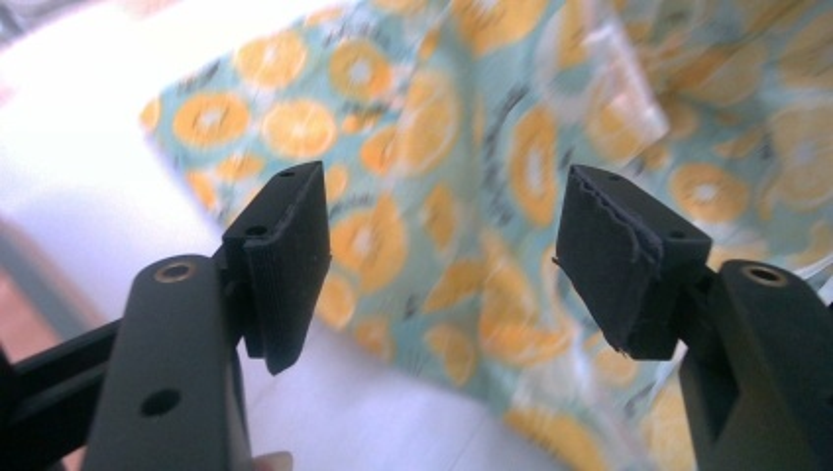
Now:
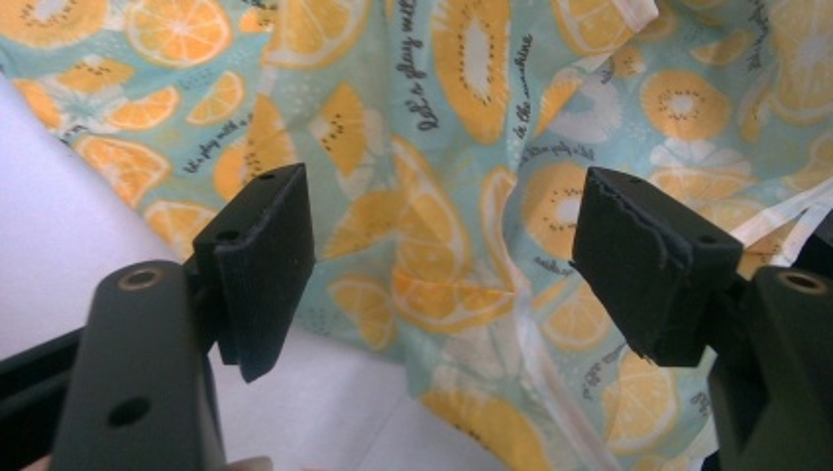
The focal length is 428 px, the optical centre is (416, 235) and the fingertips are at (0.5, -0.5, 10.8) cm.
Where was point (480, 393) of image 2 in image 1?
[549, 409]
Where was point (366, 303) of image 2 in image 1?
[452, 347]
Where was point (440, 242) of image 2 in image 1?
[513, 300]
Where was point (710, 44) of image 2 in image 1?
[729, 138]
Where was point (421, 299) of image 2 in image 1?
[501, 342]
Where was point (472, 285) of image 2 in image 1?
[539, 331]
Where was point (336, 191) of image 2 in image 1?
[434, 261]
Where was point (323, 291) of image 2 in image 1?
[418, 339]
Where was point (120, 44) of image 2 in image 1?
[256, 144]
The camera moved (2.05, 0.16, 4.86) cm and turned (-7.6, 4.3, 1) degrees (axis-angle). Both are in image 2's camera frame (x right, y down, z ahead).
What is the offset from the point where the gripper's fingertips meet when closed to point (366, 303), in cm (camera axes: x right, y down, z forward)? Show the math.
In image 1: (452, 347)
Lens distortion: small
Without the rotation = (452, 347) rotated by (7.6, -4.3, -1) degrees = (421, 287)
Disparity in x = 421 - 366 = 55 px
Pixels from centre = 421 - 416 = 5 px
Depth = (focal length * move right - pixels from centre * move ahead) / disparity = (428 * 2.05 - 5 * 4.86) / 55 = (877.4 - 24.3) / 55 = 853.1 / 55 = 15.5 cm
Right of the camera = (x - centre x) * depth / focal length = (366 - 416) * 15.5 / 428 = -1.8 cm
Down from the camera = (y - centre y) * depth / focal length = (303 - 235) * 15.5 / 428 = 2.5 cm
Offset = (right, down, depth) - fingertips = (-1.8, 2.5, 15.5) - (0.5, -0.5, 10.8) = (-2.3, 3.0, 4.7) cm
Would closing now pinch that exact spot? no
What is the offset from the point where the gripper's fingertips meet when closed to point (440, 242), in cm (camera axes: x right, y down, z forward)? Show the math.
In image 1: (513, 300)
Lens distortion: small
Without the rotation = (513, 300) rotated by (7.6, -4.3, -1) degrees = (479, 241)
Disparity in x = 479 - 440 = 39 px
Pixels from centre = 479 - 416 = 63 px
Depth = (focal length * move right - pixels from centre * move ahead) / disparity = (428 * 2.05 - 63 * 4.86) / 39 = (877.4 - 306.18) / 39 = 571.22 / 39 = 14.6 cm
Right of the camera = (x - centre x) * depth / focal length = (440 - 416) * 14.6 / 428 = 0.8 cm
Down from the camera = (y - centre y) * depth / focal length = (242 - 235) * 14.6 / 428 = 0.2 cm
Offset = (right, down, depth) - fingertips = (0.8, 0.2, 14.6) - (0.5, -0.5, 10.8) = (0.3, 0.7, 3.8) cm
Would closing now pinch that exact spot? no
